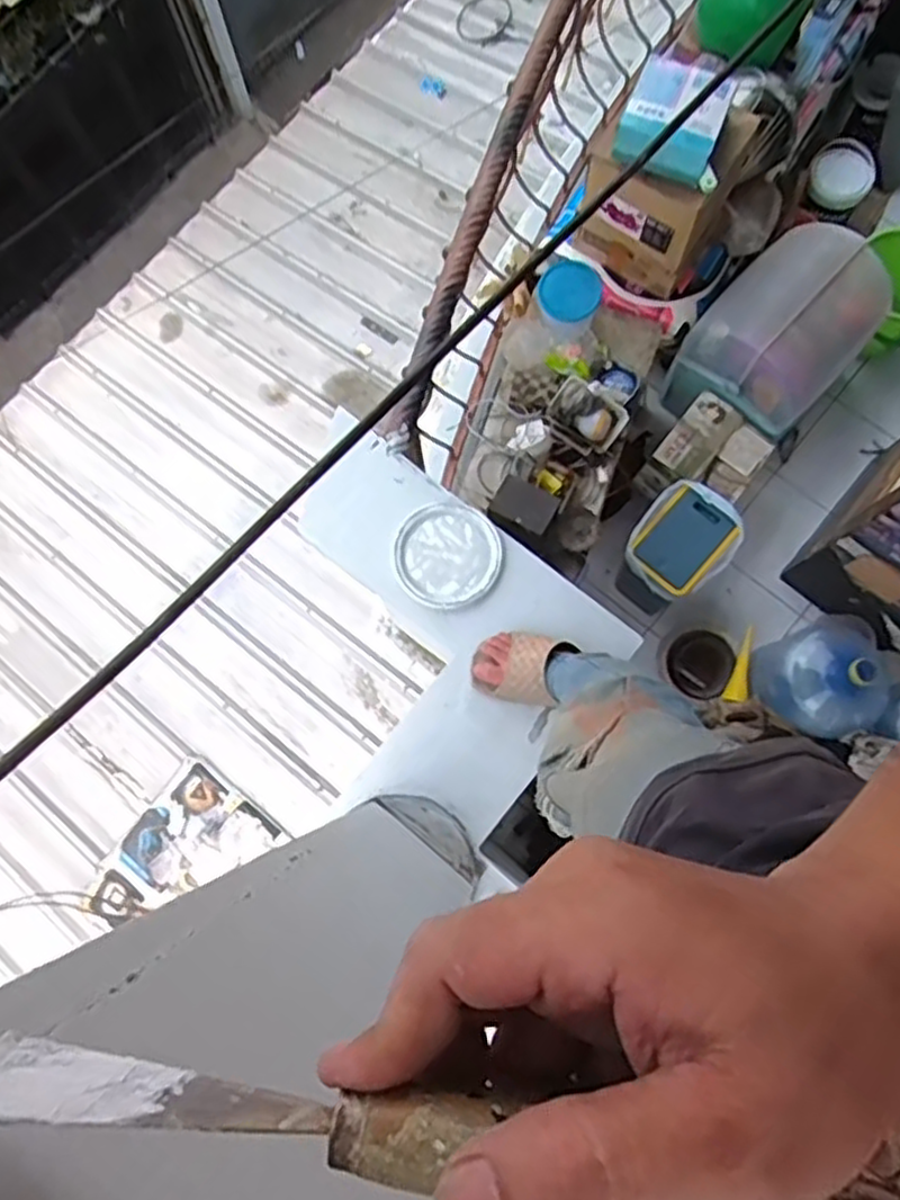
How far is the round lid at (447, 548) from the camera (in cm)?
128.0
